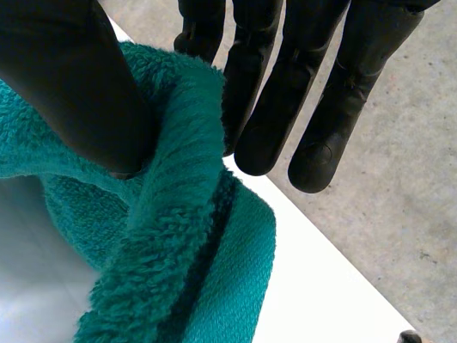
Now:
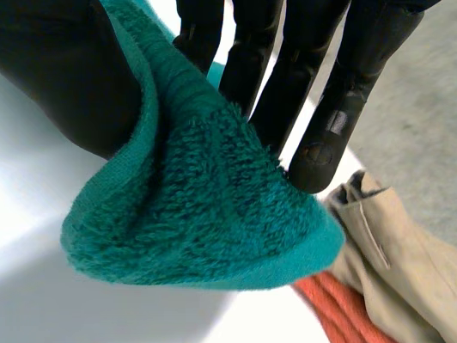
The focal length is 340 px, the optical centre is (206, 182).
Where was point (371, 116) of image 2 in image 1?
[393, 241]
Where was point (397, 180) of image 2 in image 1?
[430, 309]
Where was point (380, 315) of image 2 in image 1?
out of view
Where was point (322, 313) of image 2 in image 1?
out of view
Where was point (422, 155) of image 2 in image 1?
[453, 282]
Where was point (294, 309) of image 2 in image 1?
out of view
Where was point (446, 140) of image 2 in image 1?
out of view
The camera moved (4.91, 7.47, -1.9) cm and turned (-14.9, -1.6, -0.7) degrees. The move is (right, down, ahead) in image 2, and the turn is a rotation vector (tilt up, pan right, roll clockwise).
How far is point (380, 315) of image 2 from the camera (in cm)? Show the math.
Match in image 1: out of view, so can't triangulate
Depth by eye ≈ 27.6 cm
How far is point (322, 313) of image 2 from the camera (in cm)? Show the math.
Match in image 1: out of view, so can't triangulate
Depth by eye ≈ 30.6 cm
